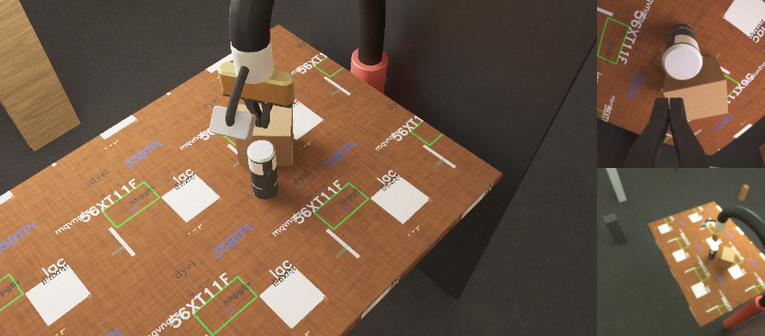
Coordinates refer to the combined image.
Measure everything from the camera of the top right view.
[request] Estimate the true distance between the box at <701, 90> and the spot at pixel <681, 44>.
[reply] 10.7 cm
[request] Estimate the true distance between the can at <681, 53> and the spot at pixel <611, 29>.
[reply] 20.3 cm
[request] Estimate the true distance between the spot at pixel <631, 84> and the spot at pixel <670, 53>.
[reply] 22.8 cm
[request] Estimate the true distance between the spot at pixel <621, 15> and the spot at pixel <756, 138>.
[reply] 242.5 cm
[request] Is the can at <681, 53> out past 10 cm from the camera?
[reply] yes
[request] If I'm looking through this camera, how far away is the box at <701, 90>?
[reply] 25.6 cm
